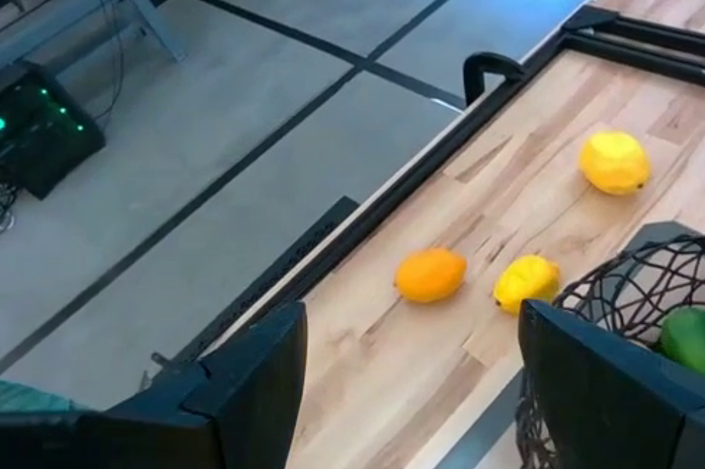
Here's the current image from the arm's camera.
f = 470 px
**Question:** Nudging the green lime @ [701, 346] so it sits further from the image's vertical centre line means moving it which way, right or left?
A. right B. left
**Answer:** A. right

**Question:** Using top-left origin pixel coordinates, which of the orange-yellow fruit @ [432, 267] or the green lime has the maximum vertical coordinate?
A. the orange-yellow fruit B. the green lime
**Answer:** B. the green lime

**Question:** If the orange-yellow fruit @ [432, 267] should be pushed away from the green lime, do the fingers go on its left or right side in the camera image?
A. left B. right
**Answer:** B. right

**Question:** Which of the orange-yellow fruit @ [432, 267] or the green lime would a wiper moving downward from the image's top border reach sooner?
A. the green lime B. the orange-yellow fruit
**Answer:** B. the orange-yellow fruit

